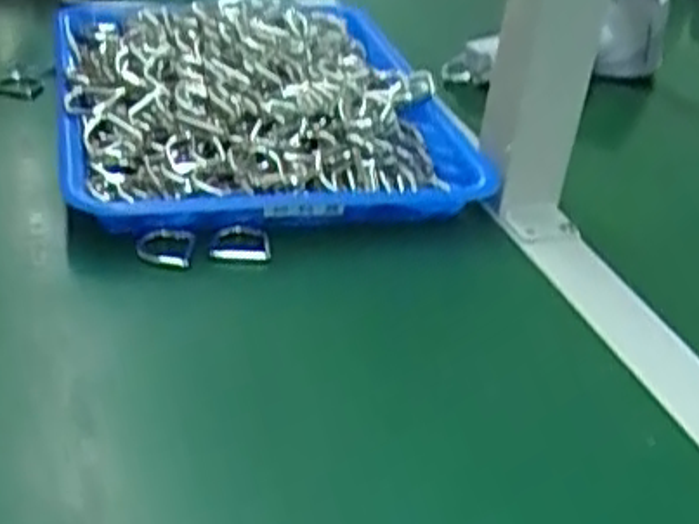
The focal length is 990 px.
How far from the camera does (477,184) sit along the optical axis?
1.887ft

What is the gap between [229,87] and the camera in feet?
1.890

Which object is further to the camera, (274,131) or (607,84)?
(607,84)

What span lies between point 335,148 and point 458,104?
0.860 ft

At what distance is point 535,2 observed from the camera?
1.755 feet

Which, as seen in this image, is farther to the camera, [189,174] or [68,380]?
[189,174]

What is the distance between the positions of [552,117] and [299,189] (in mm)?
147

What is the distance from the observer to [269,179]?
566 millimetres

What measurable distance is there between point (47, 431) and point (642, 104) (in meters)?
0.625

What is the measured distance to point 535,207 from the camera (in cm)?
59.0

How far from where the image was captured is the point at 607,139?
0.849 meters

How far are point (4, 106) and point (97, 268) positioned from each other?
0.886 feet

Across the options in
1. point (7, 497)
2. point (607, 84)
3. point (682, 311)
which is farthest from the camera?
point (682, 311)

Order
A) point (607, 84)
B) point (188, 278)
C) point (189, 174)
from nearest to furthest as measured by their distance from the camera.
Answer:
point (188, 278), point (189, 174), point (607, 84)

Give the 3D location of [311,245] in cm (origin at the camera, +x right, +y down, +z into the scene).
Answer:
(-2.1, -0.9, 53.6)

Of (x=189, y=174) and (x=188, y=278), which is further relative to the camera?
(x=189, y=174)

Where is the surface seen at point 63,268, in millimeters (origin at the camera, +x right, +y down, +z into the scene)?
(-148, 3, 503)

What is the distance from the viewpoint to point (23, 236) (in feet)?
1.714

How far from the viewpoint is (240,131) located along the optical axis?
1.911 ft

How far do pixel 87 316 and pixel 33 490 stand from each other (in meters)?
0.090

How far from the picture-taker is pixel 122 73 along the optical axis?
0.621 m

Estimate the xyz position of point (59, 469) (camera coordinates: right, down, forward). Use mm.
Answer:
(-123, 88, 411)

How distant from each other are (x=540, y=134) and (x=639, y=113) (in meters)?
0.334
